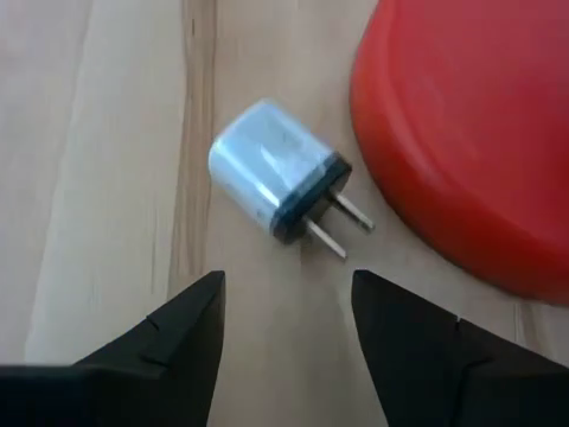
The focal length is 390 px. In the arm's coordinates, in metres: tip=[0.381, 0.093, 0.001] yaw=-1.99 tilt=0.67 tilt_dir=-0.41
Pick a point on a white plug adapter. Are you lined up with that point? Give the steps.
White plug adapter: at (272, 160)
Where the gripper would land if it went straight down: (289, 290)
Offset right in the image: about -0.006 m
Offset up in the image: about 0.032 m
Image right, in the arm's axes = (cos(yaw), sin(yaw)) = (cos(-1.99), sin(-1.99)) = (-0.407, -0.913)
Image up, in the arm's axes = (-sin(yaw), cos(yaw)) = (0.913, -0.407)
Move = offset right * image right + offset up * image up = -0.006 * (-0.407, -0.913) + 0.032 * (0.913, -0.407) = (0.032, -0.008) m
New position = tip + move = (0.381, 0.093) + (0.032, -0.008) = (0.413, 0.085) m
Length of the move = sqrt(0.032^2 + (-0.008)^2) = 0.033 m
Lined up (within 0.02 m)? 0.033 >= 0.02, so no
